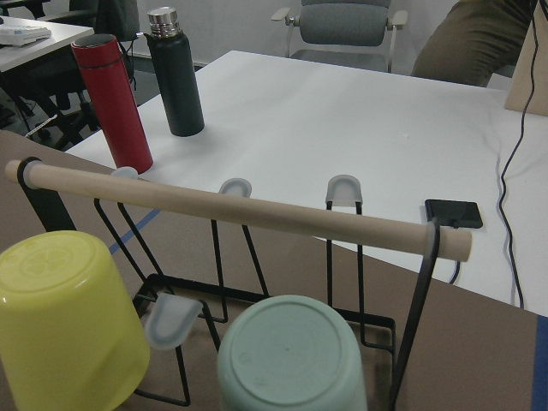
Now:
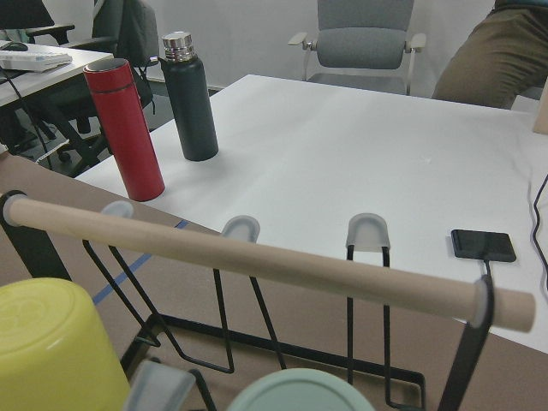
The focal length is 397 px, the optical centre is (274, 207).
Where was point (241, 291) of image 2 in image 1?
[231, 254]
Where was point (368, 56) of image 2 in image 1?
[351, 33]
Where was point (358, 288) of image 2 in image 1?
[334, 231]
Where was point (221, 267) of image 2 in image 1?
[219, 218]
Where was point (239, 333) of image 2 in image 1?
[232, 289]
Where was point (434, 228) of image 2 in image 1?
[409, 198]
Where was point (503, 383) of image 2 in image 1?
[462, 326]
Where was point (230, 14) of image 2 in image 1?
out of view
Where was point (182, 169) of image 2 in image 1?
[169, 144]
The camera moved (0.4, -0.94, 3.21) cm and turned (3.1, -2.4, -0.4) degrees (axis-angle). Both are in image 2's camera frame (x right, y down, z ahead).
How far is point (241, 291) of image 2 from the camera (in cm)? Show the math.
Match in image 1: (231, 254)
Lens distortion: small
Corrected for the turn = (231, 254) rotated by (-3.1, 2.4, 0.4) degrees = (247, 275)
Shift in y = 275 - 291 = -16 px
Pixels from centre = 275 - 207 = 68 px
Depth = (focal length * move down - pixels from centre * move ahead) / shift = (397 * (-0.94) - 68 * 3.21) / (-16) = (-373.18 - 218.28) / (-16) = -591.46 / (-16) = 37.0 cm
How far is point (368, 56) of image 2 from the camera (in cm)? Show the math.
Match in image 1: (351, 33)
Lens distortion: small
Corrected for the turn = (351, 33) rotated by (-3.1, 2.4, 0.4) degrees = (368, 57)
Shift in y = 57 - 56 = 1 px, too small to triangulate
Estimated depth ~ 188.0 cm
